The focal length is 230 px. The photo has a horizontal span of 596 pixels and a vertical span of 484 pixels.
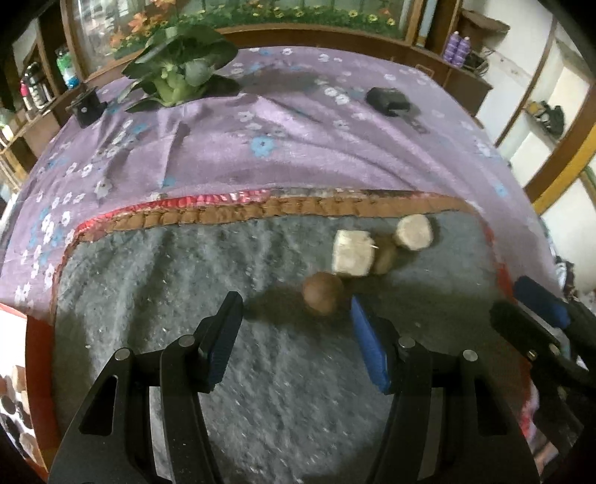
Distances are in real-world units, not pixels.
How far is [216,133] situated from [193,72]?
0.091m

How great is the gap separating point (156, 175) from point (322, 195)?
0.150 meters

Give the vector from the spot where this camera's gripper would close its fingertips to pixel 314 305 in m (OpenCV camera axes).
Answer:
(0.010, -0.003, -0.015)

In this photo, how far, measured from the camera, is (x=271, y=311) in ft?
0.415

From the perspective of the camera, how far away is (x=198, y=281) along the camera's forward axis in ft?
0.429

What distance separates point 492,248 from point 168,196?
0.905 ft

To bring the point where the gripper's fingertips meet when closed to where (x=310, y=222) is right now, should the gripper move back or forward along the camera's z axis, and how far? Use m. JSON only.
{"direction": "forward", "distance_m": 0.021}

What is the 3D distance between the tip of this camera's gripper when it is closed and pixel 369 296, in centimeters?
4.6

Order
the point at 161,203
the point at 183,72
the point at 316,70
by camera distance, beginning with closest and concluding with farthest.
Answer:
the point at 161,203
the point at 183,72
the point at 316,70

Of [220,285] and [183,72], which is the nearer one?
[220,285]

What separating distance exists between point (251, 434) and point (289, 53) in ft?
1.853

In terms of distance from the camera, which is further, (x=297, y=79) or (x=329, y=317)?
(x=297, y=79)

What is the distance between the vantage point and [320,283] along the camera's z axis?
0.115 m

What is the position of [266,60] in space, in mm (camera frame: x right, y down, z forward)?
(-54, -344, 330)

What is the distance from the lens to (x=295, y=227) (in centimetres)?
14.9

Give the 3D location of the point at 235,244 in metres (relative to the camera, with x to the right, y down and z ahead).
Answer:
(-0.038, 0.001, 0.142)

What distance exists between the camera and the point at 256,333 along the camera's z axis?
120mm

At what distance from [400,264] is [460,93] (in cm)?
148.3

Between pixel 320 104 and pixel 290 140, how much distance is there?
0.099m

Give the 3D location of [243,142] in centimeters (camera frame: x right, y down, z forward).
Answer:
(-4.7, -9.2, 19.0)

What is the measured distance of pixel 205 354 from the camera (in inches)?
2.74

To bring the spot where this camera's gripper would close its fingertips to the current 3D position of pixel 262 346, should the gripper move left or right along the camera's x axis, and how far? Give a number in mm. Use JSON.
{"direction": "left", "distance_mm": 18}

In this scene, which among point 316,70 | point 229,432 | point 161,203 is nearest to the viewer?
point 229,432

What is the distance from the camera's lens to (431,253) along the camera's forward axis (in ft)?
0.488

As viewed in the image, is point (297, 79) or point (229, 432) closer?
point (229, 432)

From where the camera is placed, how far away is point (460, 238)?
15.3cm

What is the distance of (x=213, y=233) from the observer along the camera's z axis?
0.144m
